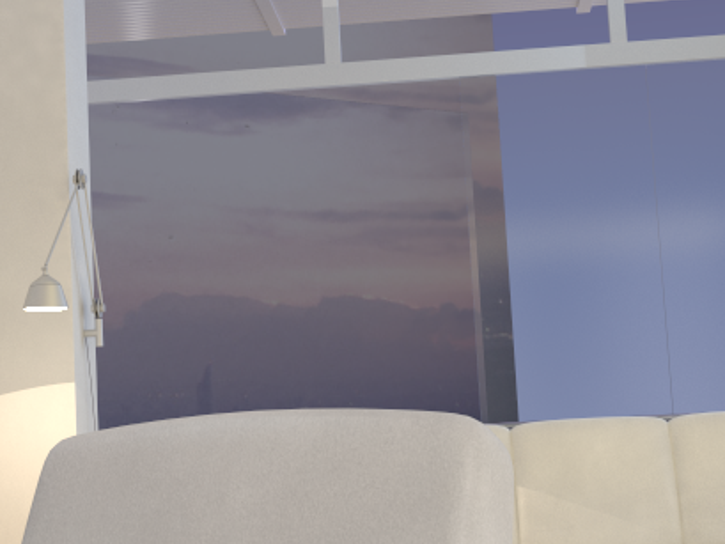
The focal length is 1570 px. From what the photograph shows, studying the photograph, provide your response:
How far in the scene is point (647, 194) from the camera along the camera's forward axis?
8.38 m

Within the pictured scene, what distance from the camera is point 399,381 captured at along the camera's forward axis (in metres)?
14.8

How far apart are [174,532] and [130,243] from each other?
37.5 ft

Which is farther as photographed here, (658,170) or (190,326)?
(190,326)

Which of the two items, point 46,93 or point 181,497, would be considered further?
point 46,93

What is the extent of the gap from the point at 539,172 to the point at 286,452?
661cm

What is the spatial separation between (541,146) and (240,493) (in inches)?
262

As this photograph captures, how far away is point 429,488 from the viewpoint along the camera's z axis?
1.86 meters

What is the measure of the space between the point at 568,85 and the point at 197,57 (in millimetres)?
6521

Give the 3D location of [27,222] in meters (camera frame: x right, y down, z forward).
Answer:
(-1.27, -0.19, 5.92)

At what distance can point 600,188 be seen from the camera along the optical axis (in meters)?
8.40

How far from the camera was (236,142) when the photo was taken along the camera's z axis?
46.0 feet

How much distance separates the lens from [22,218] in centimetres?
592

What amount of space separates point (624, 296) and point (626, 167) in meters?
0.69

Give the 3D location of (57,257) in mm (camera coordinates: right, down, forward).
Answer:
(-1152, -54, 5900)

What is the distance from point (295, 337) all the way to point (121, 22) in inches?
194

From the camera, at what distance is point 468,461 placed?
187 cm

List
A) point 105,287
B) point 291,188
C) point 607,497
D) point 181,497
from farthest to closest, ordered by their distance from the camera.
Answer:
point 291,188 > point 105,287 > point 607,497 > point 181,497

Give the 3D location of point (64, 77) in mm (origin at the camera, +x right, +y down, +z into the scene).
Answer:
(-1141, -747, 5971)

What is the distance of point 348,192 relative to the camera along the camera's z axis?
1468 centimetres

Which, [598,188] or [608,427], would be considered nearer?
[608,427]

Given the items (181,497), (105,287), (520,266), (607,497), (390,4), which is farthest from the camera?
(105,287)

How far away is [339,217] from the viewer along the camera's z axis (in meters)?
14.6
